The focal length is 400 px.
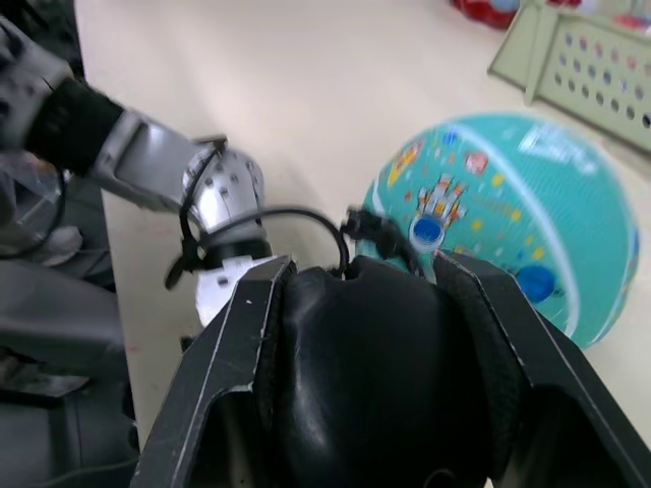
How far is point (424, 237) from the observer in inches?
8.65

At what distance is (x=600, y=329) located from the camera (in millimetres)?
220

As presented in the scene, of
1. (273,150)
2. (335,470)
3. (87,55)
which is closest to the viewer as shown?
(335,470)

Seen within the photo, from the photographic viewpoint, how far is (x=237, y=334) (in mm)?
67

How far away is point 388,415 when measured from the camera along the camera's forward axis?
6.4cm

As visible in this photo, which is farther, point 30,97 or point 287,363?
point 30,97

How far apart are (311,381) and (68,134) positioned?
0.884 feet

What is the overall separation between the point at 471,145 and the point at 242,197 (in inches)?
6.06

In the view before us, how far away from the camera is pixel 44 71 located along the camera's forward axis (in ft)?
0.820

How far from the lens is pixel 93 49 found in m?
0.552

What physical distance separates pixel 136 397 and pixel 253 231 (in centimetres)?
14.4

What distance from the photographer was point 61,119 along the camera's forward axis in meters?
0.253

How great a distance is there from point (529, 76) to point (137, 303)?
527mm

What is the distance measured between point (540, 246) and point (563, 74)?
39.2 cm

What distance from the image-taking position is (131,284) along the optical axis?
0.331m

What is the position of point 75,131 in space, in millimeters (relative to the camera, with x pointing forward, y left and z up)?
(258, 164, 70)

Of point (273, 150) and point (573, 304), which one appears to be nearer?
point (573, 304)

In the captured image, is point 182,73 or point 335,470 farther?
point 182,73

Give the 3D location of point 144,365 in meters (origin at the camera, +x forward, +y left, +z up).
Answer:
(0.290, 0.134, -0.095)

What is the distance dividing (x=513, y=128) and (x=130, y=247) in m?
0.319

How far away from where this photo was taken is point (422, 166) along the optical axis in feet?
0.768

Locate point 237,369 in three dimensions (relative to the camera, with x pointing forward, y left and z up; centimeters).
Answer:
(6.1, 1.4, -2.0)

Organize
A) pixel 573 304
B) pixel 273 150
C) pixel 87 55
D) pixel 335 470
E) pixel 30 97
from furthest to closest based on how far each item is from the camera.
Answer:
pixel 87 55, pixel 273 150, pixel 30 97, pixel 573 304, pixel 335 470
